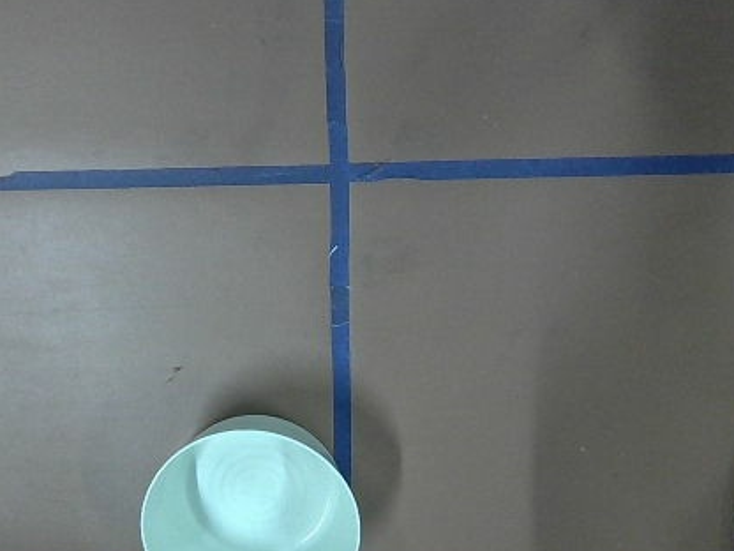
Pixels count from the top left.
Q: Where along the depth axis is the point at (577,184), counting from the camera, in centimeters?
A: Around 44.0 centimeters.
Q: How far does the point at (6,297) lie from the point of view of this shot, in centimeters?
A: Depth: 44.8 centimeters.
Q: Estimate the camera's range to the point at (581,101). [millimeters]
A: Estimated at 429 millimeters.
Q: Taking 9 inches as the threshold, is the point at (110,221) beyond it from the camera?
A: yes
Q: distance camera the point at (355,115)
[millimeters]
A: It's roughly 428 millimeters from the lens.
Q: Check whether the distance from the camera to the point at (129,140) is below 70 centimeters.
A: yes
